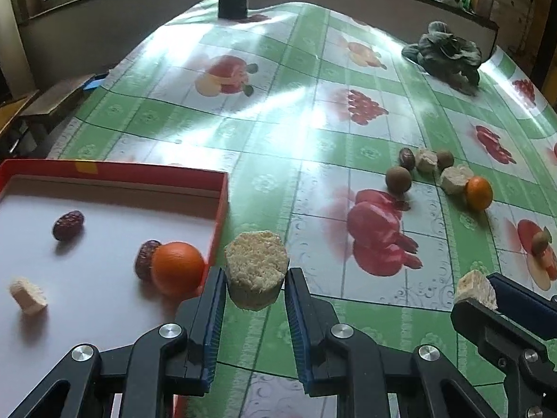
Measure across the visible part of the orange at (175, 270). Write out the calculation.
Real span ≈ 3.4 cm
Endpoints: (168, 296), (184, 242)
Apparent span = √((184 - 168)² + (296 - 242)²) = 56 px
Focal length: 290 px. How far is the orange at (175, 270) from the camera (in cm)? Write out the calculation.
Distance = focal length × real span / apparent span = 290 × 3.4 / 56 = 17.6 cm
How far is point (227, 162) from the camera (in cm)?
27.9
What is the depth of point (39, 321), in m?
0.156
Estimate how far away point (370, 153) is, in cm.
28.7
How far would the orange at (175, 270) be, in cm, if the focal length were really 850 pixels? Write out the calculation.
Distance = focal length × real span / apparent span = 850 × 3.4 / 56 = 51.6 cm
